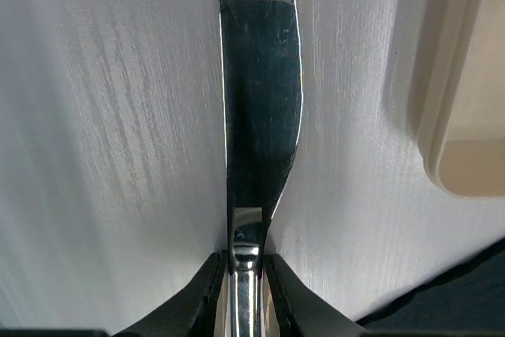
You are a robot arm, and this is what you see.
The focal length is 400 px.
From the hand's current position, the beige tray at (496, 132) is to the right.
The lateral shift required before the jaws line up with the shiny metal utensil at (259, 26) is 0.2 inches to the right.
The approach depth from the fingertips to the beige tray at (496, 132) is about 0.4 inches.
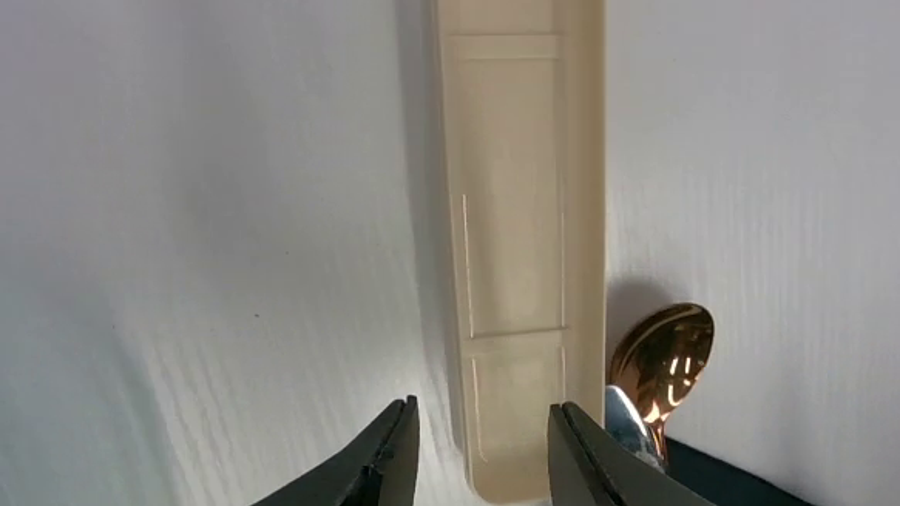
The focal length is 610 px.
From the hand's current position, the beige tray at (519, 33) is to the right.
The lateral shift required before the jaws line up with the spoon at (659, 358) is 2.4 inches to the right.
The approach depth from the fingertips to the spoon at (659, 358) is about 2.0 inches.
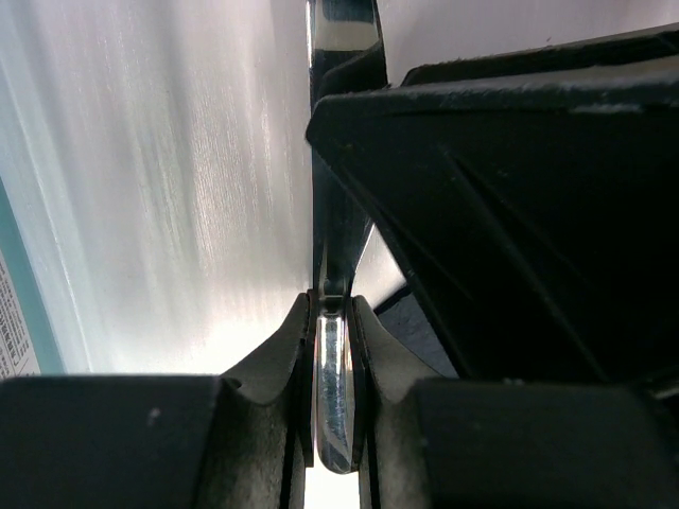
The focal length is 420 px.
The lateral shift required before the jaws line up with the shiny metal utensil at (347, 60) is 0.2 inches to the right.
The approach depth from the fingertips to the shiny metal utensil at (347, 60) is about 0.9 inches.
